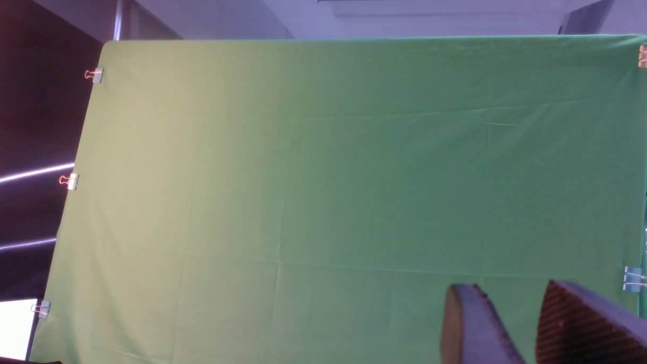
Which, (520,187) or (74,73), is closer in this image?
(520,187)

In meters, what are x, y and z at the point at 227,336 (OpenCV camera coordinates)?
(-0.154, 0.248, 0.772)

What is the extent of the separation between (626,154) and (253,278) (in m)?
0.571

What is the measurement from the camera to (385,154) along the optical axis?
0.746 metres

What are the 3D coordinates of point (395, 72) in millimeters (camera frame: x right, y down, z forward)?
(114, -173, 763)

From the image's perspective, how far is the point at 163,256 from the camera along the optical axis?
0.838 metres

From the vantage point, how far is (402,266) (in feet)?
2.319

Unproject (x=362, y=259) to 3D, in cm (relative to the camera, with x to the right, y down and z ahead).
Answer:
(5.9, 11.7, 72.9)

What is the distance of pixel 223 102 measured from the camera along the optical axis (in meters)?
0.861

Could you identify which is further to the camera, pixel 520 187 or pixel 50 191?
pixel 50 191

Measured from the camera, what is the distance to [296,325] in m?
0.741

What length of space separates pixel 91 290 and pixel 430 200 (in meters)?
0.615

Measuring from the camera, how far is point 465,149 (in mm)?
708

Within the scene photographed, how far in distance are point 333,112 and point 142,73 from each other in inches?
15.67

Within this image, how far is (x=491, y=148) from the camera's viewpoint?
69.6 cm

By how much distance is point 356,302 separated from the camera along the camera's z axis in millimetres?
719

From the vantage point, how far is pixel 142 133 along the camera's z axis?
902 mm

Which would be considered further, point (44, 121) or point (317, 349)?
point (44, 121)

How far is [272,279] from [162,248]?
0.215 metres

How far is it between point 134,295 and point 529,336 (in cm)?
63.3

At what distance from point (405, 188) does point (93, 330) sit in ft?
1.948
